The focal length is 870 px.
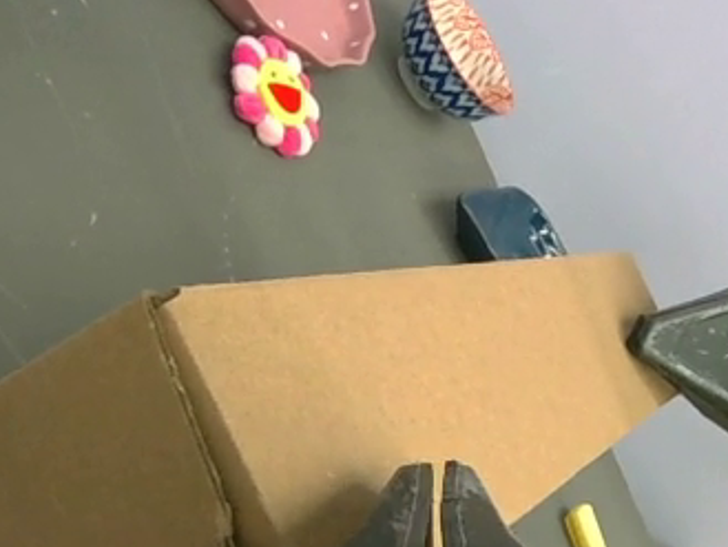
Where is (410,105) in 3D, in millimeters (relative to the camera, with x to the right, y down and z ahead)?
(38, -132, 705)

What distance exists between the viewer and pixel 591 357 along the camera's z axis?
0.264 m

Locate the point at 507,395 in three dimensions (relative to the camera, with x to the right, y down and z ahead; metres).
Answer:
(0.035, 0.029, 0.206)

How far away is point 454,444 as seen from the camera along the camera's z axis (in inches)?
7.00

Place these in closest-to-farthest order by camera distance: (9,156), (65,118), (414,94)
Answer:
(9,156) → (65,118) → (414,94)

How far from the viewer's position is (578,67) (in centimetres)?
80.2

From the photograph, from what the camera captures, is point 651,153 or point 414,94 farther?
point 651,153

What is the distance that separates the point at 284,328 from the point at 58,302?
0.223 m

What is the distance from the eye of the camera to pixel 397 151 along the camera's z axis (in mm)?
651

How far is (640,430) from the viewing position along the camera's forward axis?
31.10 inches

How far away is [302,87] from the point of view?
0.537m

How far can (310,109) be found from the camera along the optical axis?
544 millimetres

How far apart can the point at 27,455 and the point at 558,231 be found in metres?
0.715

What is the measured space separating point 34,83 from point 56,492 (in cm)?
28.9

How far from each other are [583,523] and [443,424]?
0.479 meters

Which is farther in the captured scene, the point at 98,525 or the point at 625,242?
the point at 625,242

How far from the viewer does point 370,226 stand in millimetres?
574

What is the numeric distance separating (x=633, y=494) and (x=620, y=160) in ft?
1.034

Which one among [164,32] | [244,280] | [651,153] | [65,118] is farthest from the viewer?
[651,153]

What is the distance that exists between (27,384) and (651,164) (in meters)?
0.706

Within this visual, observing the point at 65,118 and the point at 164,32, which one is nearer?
the point at 65,118

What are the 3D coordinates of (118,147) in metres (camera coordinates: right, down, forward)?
(-0.112, -0.057, 0.416)

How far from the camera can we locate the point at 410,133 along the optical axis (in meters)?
0.683
